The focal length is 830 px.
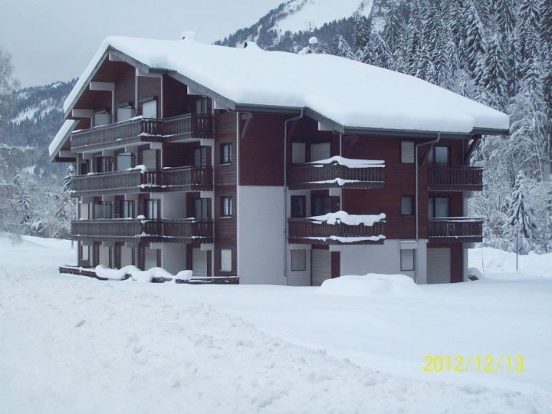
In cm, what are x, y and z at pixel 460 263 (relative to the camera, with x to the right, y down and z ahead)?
(975, 298, 4391)

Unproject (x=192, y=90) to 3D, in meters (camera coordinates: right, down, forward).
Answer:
(-4.05, -5.69, 40.44)

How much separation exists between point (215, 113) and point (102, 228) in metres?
10.9

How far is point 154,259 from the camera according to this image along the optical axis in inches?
1745

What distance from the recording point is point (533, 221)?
229 ft

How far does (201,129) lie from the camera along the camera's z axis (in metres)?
40.4

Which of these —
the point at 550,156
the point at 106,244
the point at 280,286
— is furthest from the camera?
the point at 550,156

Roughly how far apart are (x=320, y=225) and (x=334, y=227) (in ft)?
2.91

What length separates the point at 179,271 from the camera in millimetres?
41906

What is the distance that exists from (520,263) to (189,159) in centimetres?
2354

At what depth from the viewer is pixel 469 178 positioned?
4275 centimetres

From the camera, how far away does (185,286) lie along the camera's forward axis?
36.0 m

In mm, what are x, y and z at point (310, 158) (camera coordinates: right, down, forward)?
(1716, -2395, 40844)

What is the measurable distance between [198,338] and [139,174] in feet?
87.9

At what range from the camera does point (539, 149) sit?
252 ft

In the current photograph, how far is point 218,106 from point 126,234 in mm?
9789

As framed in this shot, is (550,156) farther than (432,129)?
Yes

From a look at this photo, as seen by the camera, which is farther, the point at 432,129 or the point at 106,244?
the point at 106,244

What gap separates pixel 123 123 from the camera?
4456 cm

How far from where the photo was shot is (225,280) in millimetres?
38344

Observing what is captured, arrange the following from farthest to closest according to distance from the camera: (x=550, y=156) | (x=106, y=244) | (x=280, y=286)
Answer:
(x=550, y=156) → (x=106, y=244) → (x=280, y=286)

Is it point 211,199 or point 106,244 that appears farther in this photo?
point 106,244

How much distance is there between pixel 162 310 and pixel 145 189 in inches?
847
